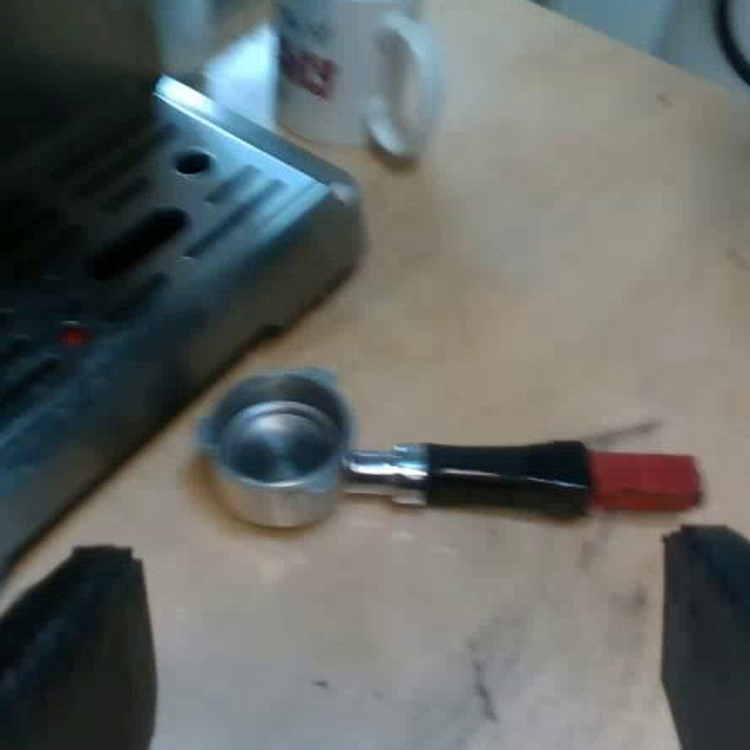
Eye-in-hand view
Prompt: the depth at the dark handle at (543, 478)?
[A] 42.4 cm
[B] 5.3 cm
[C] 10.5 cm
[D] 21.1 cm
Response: [A]

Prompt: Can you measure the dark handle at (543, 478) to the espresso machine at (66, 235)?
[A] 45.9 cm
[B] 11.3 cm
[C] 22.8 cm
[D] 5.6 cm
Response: [C]

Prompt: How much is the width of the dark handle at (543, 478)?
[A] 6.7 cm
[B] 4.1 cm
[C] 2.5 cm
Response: [C]

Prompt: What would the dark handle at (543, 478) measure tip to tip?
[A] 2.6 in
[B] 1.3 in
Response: [A]

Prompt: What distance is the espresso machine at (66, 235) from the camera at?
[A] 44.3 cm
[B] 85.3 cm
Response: [A]

